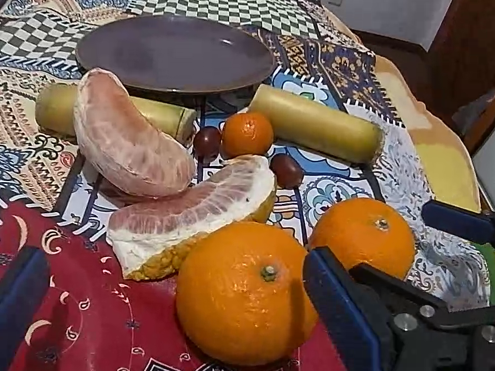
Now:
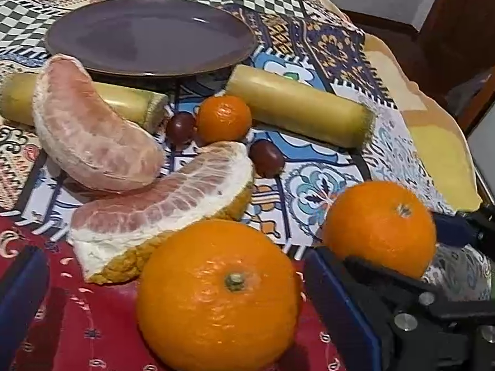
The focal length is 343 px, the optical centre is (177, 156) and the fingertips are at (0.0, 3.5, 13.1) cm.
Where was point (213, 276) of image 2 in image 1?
[249, 267]
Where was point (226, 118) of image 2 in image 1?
[251, 133]
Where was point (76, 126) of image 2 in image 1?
[116, 135]
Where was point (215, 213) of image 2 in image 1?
[243, 218]
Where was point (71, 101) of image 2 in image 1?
[111, 112]
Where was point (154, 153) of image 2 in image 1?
[187, 162]
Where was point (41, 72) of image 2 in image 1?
[80, 84]
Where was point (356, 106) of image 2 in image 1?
[367, 124]
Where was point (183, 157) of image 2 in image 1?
[210, 168]
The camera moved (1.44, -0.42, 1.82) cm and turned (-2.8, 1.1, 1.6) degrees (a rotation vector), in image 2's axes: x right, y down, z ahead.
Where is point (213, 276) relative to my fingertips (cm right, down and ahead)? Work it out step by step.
Same point in image 1: (249, 267)
Lens distortion: small
Corrected for the turn = (249, 267) rotated by (2.8, -1.1, -1.6) degrees = (244, 246)
Shift in x = 244 - 213 = 31 px
Pixels from centre = 244 - 177 = 67 px
Depth = (focal length * move right - pixels from centre * move ahead) / shift = (343 * 1.44 - 67 * 1.82) / 31 = (493.92 - 121.94) / 31 = 371.98 / 31 = 12.0 cm
Right of the camera ~ 1.3 cm
Down from the camera ~ 4.4 cm
From the fingertips = (right, down, depth) - fingertips = (1.3, 4.4, 12.0) - (0.0, 3.5, 13.1) = (1.3, 0.9, -1.1) cm
Between the fingers? yes
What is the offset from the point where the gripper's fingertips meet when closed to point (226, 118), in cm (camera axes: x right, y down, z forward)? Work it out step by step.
Same point in image 1: (251, 133)
Lens distortion: small
Corrected for the turn = (251, 133) rotated by (2.8, -1.1, -1.6) degrees = (244, 114)
Shift in x = 244 - 226 = 18 px
Pixels from centre = 244 - 177 = 67 px
Depth = (focal length * move right - pixels from centre * move ahead) / shift = (343 * 1.44 - 67 * 1.82) / 18 = (493.92 - 121.94) / 18 = 371.98 / 18 = 20.7 cm
Right of the camera = (x - centre x) * depth / focal length = (226 - 177) * 20.7 / 343 = 3.0 cm
Down from the camera = (y - centre y) * depth / focal length = (118 - 156) * 20.7 / 343 = -2.3 cm
From the fingertips = (right, down, depth) - fingertips = (3.0, -2.3, 20.7) - (0.0, 3.5, 13.1) = (3.0, -5.8, 7.6) cm
Between the fingers? no
